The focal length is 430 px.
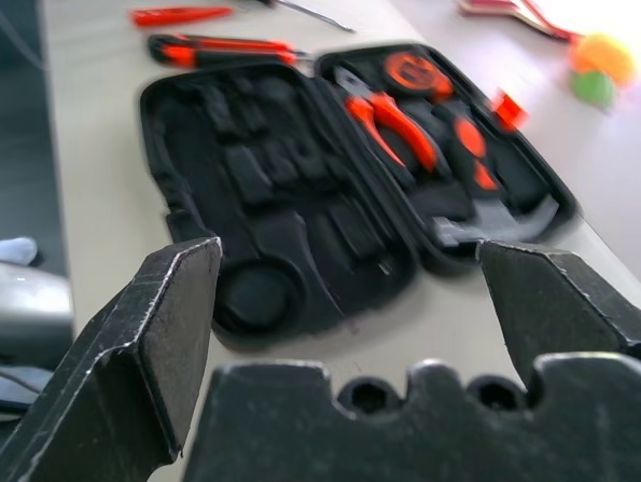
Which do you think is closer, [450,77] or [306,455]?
[306,455]

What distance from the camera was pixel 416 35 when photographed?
435 mm

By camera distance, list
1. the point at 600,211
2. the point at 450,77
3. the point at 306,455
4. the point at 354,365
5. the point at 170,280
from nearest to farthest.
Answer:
the point at 306,455 → the point at 170,280 → the point at 354,365 → the point at 600,211 → the point at 450,77

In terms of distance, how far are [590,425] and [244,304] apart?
22.0 centimetres

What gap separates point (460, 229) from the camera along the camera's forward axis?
11.29 inches

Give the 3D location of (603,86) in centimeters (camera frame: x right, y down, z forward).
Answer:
(26.9, -14.7, 40.3)

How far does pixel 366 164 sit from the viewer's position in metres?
0.311

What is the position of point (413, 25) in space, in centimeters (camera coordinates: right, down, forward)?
(9.7, -22.6, 44.7)

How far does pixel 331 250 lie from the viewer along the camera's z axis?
0.279 metres

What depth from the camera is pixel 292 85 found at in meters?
0.364

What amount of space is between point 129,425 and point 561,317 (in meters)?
0.069

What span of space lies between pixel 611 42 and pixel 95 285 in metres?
0.522

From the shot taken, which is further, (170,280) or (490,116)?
(490,116)

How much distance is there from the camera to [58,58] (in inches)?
15.15

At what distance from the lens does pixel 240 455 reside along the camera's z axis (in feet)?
0.144

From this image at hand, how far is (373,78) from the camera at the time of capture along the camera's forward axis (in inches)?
15.05

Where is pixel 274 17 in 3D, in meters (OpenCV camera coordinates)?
(-0.049, -0.234, 0.449)

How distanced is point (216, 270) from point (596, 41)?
1.647ft

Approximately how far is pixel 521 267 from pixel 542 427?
4.4 cm

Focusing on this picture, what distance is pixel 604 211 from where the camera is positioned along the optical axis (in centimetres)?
31.1

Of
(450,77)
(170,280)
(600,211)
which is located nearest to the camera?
(170,280)

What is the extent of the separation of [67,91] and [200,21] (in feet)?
0.507

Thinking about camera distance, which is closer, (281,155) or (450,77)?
(281,155)
